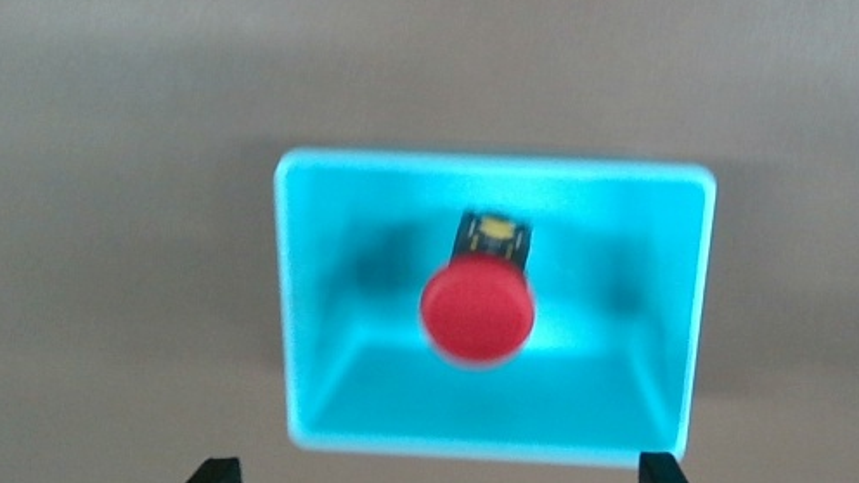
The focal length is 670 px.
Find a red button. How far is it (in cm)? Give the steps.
Location: (475, 303)
Opposite edges: (421, 309), (534, 309)
Size in the image = 534 - 421 = 113 px
Real size ~ 3.7 cm
Distance = focal length * real size / size in the image = 670 * 3.7 / 113 = 21.9 cm
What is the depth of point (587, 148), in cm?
28.1
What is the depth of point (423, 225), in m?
0.29
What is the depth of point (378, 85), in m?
0.28
